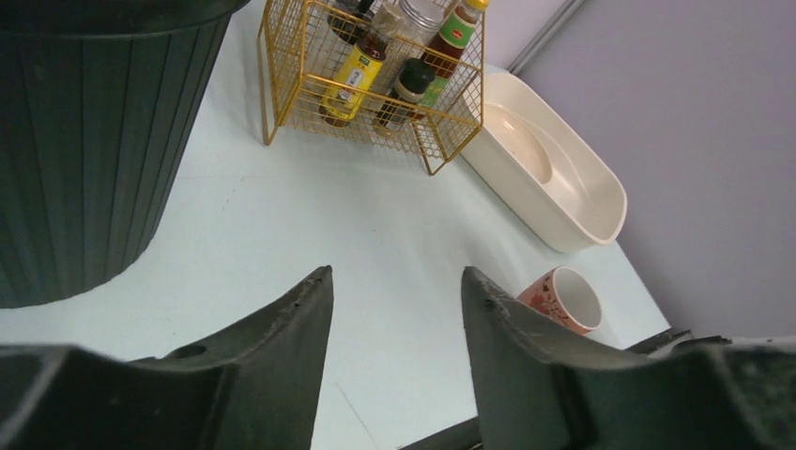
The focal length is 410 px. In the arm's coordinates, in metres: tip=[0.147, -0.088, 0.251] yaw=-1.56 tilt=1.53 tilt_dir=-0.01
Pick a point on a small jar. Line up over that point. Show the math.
Small jar: pixel (416, 77)
Where the gripper would land: (245, 415)
Error right in the image ≈ 0.090 m
Error up in the image ≈ 0.364 m
Image right, in the arm's axes = (cos(yaw), sin(yaw)) = (cos(-1.56), sin(-1.56)) = (0.011, -1.000)
Image up, in the arm's axes = (-sin(yaw), cos(yaw)) = (1.000, 0.011)
Move = error right × image right + error up × image up = 0.090 × (0.011, -1.000) + 0.364 × (1.000, 0.011) = (0.365, -0.086) m
Target = tip + move = (0.147, -0.088) + (0.365, -0.086) = (0.512, -0.174) m
Length of the move = √(0.365² + (-0.086)²) = 0.375 m
Lined up already (within 0.02 m)? 0.375 ≥ 0.02, so no
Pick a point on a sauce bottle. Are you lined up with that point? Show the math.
Sauce bottle: pixel (341, 100)
Where the gripper would land: (245, 415)
Error right in the image ≈ 0.019 m
Error up in the image ≈ 0.335 m
Image right, in the arm's axes = (cos(yaw), sin(yaw)) = (cos(-1.56), sin(-1.56)) = (0.011, -1.000)
Image up, in the arm's axes = (-sin(yaw), cos(yaw)) = (1.000, 0.011)
Move = error right × image right + error up × image up = 0.019 × (0.011, -1.000) + 0.335 × (1.000, 0.011) = (0.335, -0.015) m
Target = tip + move = (0.147, -0.088) + (0.335, -0.015) = (0.482, -0.103) m
Length of the move = √(0.335² + (-0.015)²) = 0.335 m
Lined up (within 0.02 m)? 0.335 ≥ 0.02, so no
